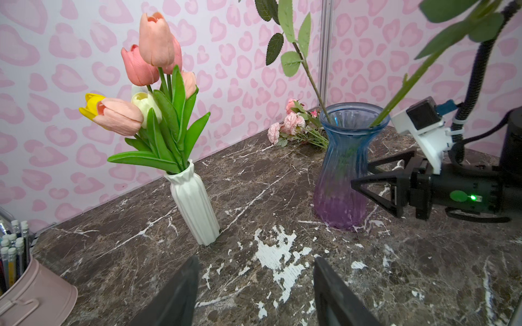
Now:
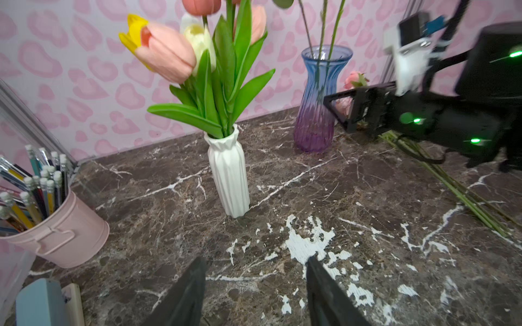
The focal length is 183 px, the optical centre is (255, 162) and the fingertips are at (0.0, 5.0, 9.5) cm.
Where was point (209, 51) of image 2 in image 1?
[153, 109]
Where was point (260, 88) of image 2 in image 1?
[202, 127]
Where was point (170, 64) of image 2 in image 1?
[121, 123]
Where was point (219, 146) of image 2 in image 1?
[178, 180]
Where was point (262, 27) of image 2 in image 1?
[194, 85]
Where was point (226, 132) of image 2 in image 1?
[182, 167]
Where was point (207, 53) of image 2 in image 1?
[152, 110]
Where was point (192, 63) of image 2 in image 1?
[140, 119]
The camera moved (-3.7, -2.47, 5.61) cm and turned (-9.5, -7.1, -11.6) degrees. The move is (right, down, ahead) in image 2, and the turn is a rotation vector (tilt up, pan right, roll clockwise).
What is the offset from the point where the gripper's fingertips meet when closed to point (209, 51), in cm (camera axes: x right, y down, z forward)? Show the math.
Same point in image 1: (153, 109)
Lens distortion: small
Corrected for the turn = (153, 109) rotated by (9.5, 7.1, 11.6) degrees = (190, 60)
Disparity in x = 190 - 209 = -19 px
Pixels from centre = 190 - 255 = -65 px
Depth = (focal length * move right - pixels from centre * move ahead) / disparity = (183 * (-3.7) - (-65) * 5.61) / (-19) = (-677.1 - (-364.65)) / (-19) = -312.45 / (-19) = 16.4 cm
Right of the camera ~ -4.1 cm
Down from the camera ~ -9.3 cm
From the fingertips = (right, down, depth) - fingertips = (-4.1, -9.3, 16.4) - (0.0, 5.0, 9.5) = (-4.1, -14.3, 6.9) cm
Would the fingertips close on that exact spot? no
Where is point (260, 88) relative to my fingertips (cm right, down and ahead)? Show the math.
Same point in image 1: (202, 127)
Lens distortion: small
Corrected for the turn = (202, 127) rotated by (9.5, 7.1, 11.6) degrees = (235, 88)
Disparity in x = 235 - 260 = -25 px
Pixels from centre = 235 - 255 = -20 px
Depth = (focal length * move right - pixels from centre * move ahead) / disparity = (183 * (-3.7) - (-20) * 5.61) / (-25) = (-677.1 - (-112.2)) / (-25) = -564.9 / (-25) = 22.6 cm
Right of the camera ~ 0.6 cm
Down from the camera ~ -8.5 cm
From the fingertips = (right, down, depth) - fingertips = (0.6, -8.5, 22.6) - (0.0, 5.0, 9.5) = (0.6, -13.5, 13.1) cm
Would the fingertips close on that exact spot? no
